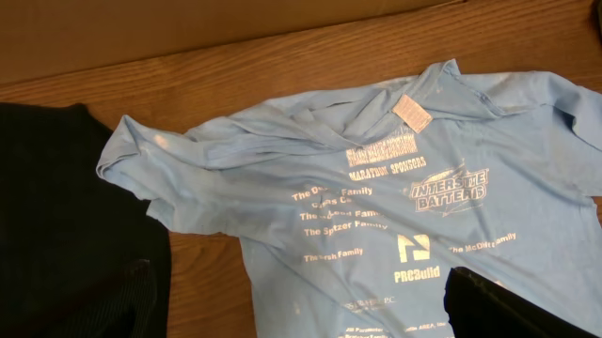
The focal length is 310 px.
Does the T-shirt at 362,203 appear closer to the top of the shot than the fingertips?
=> Yes.
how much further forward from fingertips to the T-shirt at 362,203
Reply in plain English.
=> 0.252 metres forward.
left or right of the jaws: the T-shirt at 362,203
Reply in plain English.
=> It's right for the T-shirt at 362,203.
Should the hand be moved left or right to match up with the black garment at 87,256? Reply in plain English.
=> That's left.
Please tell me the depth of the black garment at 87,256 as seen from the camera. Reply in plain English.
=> Depth: 0.354 metres.
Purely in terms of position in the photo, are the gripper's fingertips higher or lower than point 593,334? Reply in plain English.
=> In the photo, the gripper's fingertips appear higher than point 593,334.
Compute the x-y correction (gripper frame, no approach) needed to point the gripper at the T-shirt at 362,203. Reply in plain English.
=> Go 0.075 metres right and 0.132 metres down.
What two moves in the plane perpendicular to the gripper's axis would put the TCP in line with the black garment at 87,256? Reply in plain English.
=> You'd move 0.251 metres left and 0.175 metres down.
